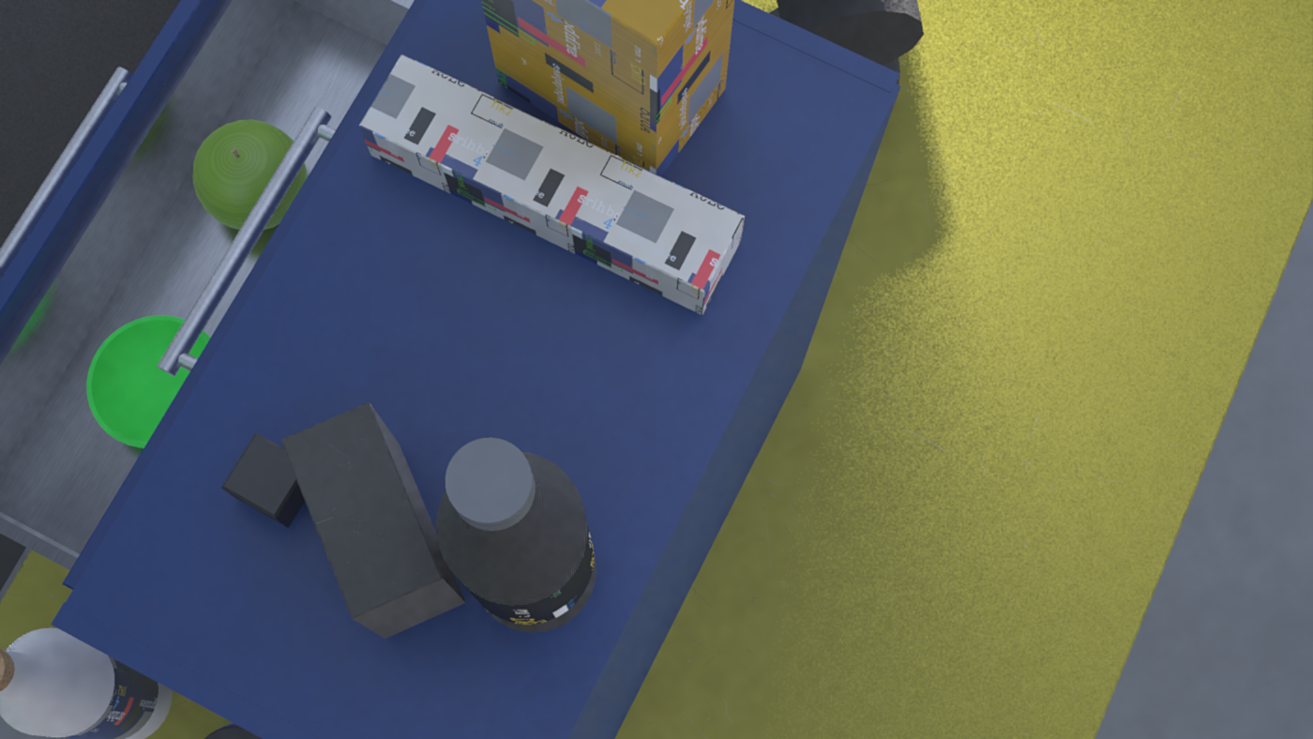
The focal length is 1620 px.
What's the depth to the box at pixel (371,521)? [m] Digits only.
0.699
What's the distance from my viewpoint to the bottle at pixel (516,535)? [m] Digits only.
0.594
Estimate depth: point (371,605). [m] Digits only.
0.690
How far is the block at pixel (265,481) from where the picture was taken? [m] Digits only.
0.764
